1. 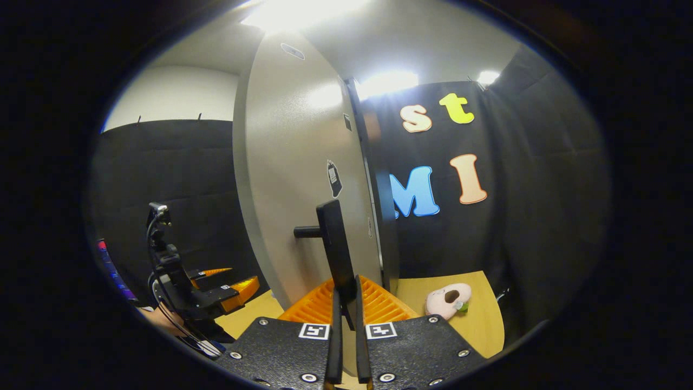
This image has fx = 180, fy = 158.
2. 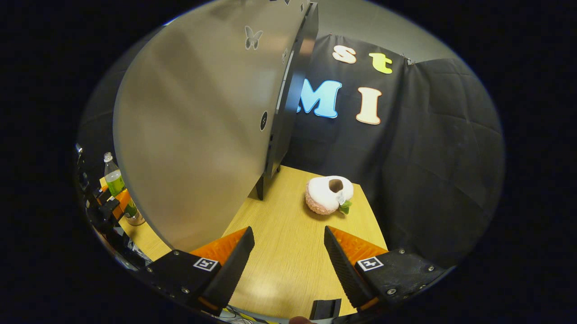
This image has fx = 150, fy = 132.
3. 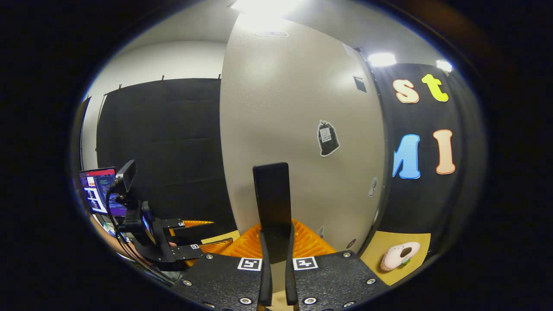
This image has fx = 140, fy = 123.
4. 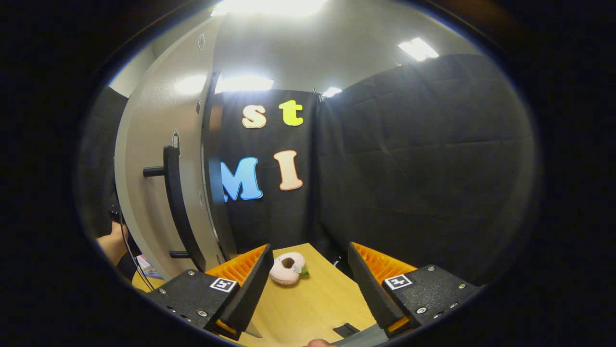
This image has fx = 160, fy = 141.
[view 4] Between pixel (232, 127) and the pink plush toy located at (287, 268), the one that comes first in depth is the pink plush toy located at (287, 268).
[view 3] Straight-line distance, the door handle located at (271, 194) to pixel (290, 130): 73 millimeters.
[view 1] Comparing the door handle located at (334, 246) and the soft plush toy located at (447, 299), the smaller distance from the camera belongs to the door handle.
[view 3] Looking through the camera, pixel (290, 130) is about 134 millimeters away.
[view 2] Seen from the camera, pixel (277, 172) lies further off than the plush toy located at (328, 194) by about 242 millimeters.
